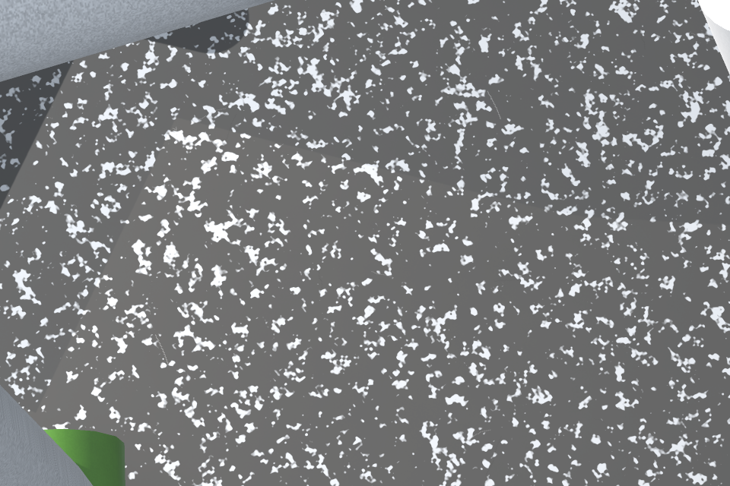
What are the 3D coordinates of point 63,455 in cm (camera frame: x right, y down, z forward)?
(-11.8, 8.3, 99.9)

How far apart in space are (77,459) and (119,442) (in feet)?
0.092

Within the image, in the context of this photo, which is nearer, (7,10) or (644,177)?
(7,10)

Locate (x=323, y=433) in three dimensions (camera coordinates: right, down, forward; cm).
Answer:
(-1.9, 9.0, 119.8)

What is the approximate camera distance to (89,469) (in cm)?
105.4

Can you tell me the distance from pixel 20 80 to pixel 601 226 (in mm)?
291

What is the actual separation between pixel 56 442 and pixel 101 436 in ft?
0.067

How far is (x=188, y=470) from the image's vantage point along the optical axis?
1189mm

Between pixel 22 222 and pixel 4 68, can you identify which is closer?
pixel 4 68

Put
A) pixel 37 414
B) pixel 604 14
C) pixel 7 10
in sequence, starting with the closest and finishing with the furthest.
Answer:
pixel 7 10, pixel 37 414, pixel 604 14

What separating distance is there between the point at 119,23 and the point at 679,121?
660mm

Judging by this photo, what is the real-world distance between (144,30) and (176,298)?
0.581 meters

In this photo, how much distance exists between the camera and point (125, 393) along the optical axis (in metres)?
1.199

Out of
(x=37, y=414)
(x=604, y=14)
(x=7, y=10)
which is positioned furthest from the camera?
(x=604, y=14)

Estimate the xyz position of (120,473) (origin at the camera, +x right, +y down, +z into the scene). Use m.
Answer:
(-0.102, 0.097, 1.071)

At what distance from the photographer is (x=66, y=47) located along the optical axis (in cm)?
63.1

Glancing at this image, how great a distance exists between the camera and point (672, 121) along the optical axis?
4.122 ft

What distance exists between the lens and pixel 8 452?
90.9cm

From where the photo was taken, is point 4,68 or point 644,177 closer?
point 4,68

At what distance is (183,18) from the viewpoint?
0.644 metres

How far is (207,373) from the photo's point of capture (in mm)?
1204

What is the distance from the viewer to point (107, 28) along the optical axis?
2.075 ft

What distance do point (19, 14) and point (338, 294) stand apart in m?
0.612
